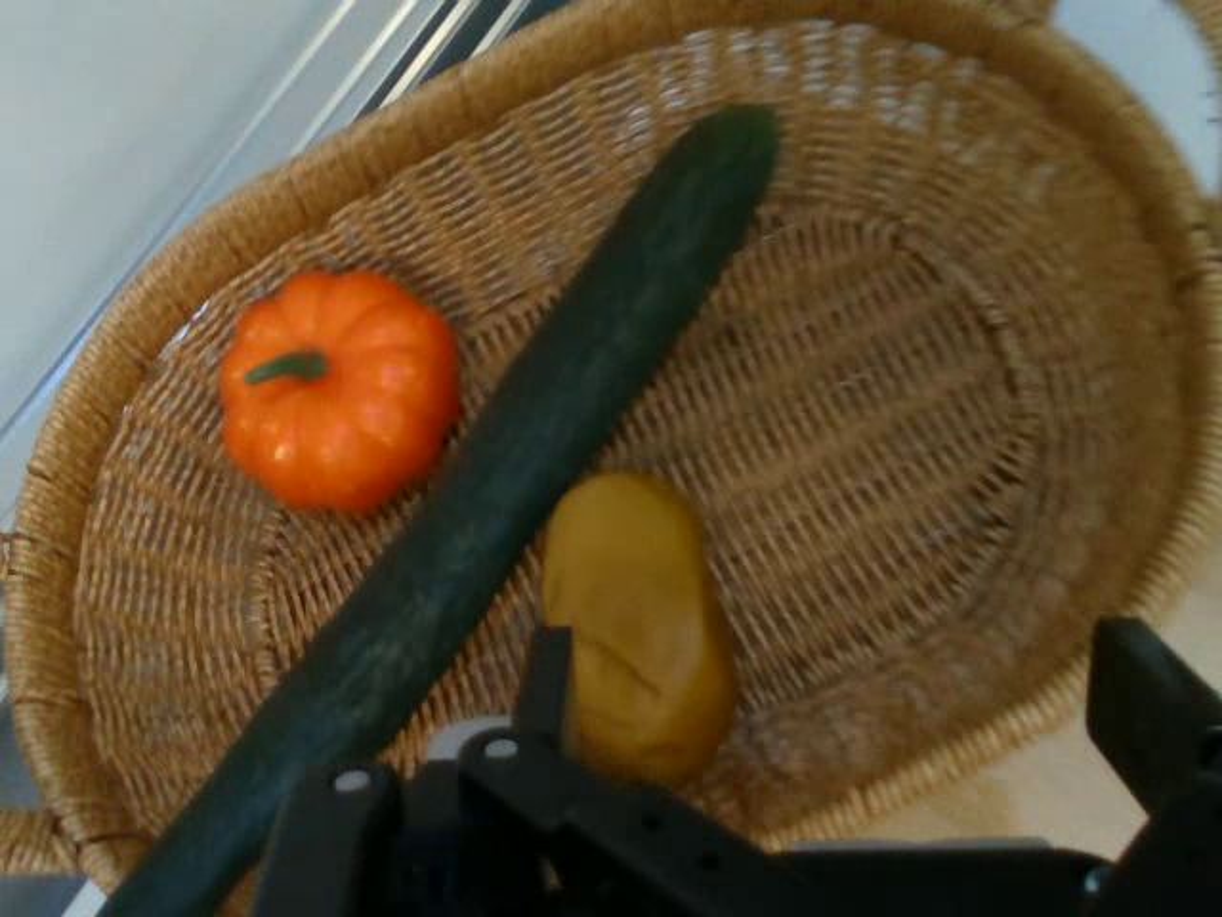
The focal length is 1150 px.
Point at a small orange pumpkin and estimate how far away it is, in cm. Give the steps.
Position in the image: (337, 386)
Opposite edges: (220, 392), (459, 392)
Apparent span = 459 - 220 = 239 px
True span: about 7.7 cm
Distance = focal length * true span / apparent span = 1150 * 7.7 / 239 = 37.1 cm
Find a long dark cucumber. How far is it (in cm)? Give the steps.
Position in the image: (514, 459)
Opposite edges: (420, 503), (510, 570)
Apparent span = sqrt((510 - 420)^2 + (570 - 503)^2) = 112 px
True span: about 3.4 cm
Distance = focal length * true span / apparent span = 1150 * 3.4 / 112 = 34.9 cm
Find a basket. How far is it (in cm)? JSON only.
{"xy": [917, 384], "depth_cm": 37.6}
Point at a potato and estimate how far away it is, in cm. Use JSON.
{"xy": [640, 621], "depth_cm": 31.4}
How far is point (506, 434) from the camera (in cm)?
35.1
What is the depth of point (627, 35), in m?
0.396
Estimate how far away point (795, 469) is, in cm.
37.5
